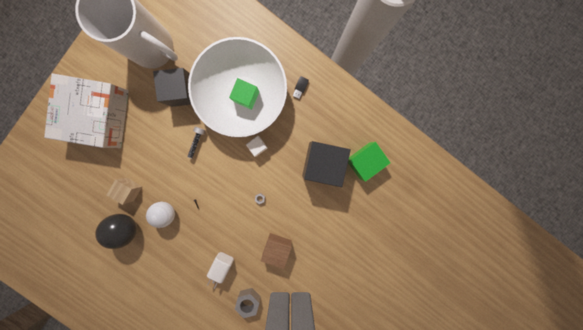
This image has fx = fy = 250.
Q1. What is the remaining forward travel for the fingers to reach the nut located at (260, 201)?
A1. Around 26.8 centimeters.

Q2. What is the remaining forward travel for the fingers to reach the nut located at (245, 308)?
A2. Around 27.1 centimeters.

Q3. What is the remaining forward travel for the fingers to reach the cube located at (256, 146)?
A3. Around 24.8 centimeters.

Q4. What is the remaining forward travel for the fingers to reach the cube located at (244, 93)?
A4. Around 23.2 centimeters.

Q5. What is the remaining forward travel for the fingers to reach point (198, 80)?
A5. Around 23.7 centimeters.

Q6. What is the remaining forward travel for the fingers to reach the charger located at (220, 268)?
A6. Around 24.5 centimeters.

